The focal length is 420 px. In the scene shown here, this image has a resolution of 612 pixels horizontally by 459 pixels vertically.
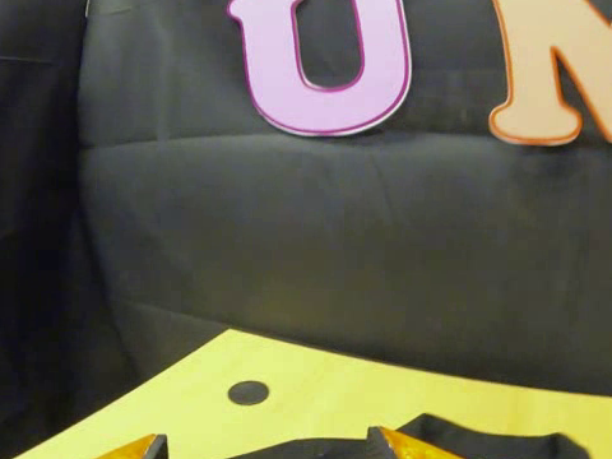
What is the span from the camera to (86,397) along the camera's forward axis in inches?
35.18

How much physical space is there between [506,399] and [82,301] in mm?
948

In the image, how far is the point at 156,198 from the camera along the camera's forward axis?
79.3 cm

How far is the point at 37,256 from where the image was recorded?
0.806m

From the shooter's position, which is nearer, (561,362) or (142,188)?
(561,362)

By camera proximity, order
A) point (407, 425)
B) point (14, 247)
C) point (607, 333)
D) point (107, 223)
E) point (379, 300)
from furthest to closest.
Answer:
1. point (107, 223)
2. point (14, 247)
3. point (379, 300)
4. point (607, 333)
5. point (407, 425)

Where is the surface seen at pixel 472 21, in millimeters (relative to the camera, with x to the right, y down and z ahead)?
(230, -328, 474)

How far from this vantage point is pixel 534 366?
50.5 cm

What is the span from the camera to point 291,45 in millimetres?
604

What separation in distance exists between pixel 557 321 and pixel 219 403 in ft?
1.486

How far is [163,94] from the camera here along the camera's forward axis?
74.3 centimetres

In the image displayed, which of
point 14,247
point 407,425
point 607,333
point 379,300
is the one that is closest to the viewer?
point 407,425

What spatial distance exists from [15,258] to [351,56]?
0.783 m

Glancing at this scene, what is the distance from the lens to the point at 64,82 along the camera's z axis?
81.7cm

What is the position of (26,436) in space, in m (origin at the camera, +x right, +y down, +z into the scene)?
(-0.654, 0.530, 0.710)

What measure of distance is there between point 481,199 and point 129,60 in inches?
28.96

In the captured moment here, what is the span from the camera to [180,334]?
830 mm

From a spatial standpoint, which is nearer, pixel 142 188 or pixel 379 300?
pixel 379 300

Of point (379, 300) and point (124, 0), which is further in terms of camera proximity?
point (124, 0)

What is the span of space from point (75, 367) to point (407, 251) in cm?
85.7

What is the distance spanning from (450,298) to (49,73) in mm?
952

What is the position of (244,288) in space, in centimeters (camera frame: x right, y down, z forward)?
(-10.8, 11.6, 72.8)

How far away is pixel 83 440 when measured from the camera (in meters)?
0.325
